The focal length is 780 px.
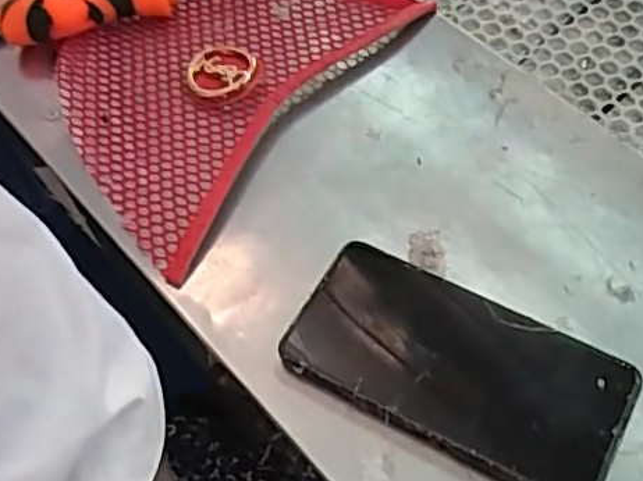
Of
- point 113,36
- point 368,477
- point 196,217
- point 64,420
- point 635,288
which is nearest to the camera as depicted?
point 64,420

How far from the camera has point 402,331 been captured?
0.385 meters

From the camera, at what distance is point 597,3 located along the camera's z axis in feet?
1.730

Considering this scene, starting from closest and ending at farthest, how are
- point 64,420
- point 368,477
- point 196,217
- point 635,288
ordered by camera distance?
1. point 64,420
2. point 368,477
3. point 635,288
4. point 196,217

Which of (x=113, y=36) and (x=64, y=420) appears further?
(x=113, y=36)

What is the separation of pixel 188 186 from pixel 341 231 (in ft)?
0.320

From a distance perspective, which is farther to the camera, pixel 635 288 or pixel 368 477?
pixel 635 288

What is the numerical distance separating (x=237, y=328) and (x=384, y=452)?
97 millimetres

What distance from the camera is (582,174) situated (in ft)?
1.394

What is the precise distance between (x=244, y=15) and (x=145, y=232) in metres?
0.171

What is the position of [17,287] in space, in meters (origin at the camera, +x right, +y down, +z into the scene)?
(-0.099, 0.015, 0.264)

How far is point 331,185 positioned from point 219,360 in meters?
0.117

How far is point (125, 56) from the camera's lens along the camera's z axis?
1.674ft

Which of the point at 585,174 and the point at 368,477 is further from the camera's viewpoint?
the point at 585,174

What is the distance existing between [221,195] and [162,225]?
0.037m

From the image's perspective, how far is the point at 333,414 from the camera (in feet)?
1.245

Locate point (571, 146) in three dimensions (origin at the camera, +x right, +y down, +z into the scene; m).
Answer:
(0.144, -0.054, 0.436)

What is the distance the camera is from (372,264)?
406 millimetres

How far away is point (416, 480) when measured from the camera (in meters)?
0.356

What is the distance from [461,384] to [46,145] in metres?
0.278

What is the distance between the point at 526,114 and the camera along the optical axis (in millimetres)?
449

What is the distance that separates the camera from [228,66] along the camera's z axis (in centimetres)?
47.8

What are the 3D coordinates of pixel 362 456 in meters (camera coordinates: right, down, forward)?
(0.020, 0.102, 0.363)
